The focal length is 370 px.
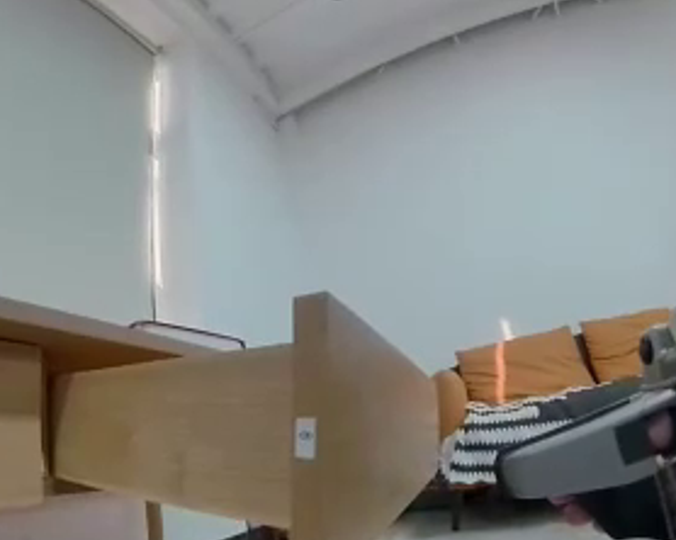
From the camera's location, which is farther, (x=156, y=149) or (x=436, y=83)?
(x=436, y=83)

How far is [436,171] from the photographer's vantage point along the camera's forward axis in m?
2.336

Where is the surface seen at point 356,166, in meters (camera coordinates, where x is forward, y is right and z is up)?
(2.545, 0.129, 0.684)

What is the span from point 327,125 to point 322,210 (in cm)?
73.5

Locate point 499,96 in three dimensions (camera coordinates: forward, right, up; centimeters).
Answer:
(238.9, 104.9, 113.2)

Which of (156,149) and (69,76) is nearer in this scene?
(69,76)

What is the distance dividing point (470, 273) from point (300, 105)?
1808 mm

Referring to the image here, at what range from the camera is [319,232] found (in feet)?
7.984

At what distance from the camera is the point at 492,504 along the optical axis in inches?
51.55

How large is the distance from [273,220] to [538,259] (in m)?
1.424

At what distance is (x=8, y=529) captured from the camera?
0.364 meters

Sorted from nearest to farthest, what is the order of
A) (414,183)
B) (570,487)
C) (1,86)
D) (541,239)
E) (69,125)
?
(570,487) → (1,86) → (69,125) → (541,239) → (414,183)

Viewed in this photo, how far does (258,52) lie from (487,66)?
5.100ft

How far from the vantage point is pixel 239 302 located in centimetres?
145.4

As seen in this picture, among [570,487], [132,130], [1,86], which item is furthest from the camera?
[132,130]

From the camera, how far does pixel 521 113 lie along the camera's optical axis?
229.2cm

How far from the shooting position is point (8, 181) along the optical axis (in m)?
0.852

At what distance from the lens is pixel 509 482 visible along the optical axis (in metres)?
0.159

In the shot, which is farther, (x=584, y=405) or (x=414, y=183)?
(x=414, y=183)

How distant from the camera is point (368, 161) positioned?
252.3cm

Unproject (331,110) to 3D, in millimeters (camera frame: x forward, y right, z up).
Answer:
(2822, -15, 1192)

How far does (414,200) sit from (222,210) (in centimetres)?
119.3

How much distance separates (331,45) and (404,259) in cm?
172.4
